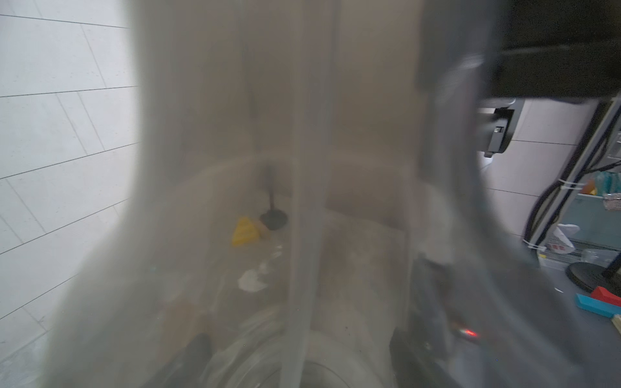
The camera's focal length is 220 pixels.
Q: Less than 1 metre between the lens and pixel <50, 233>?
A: Yes.
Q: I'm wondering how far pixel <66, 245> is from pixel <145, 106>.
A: 0.371 metres.
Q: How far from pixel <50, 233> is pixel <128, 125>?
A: 0.292 metres.
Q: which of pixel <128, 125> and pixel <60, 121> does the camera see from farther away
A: Pixel <128, 125>.
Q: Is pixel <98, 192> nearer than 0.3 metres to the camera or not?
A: No.
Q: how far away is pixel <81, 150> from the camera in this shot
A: 0.504 metres.
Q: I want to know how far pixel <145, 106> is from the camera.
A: 0.573 metres.
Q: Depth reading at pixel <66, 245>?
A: 0.523 metres.
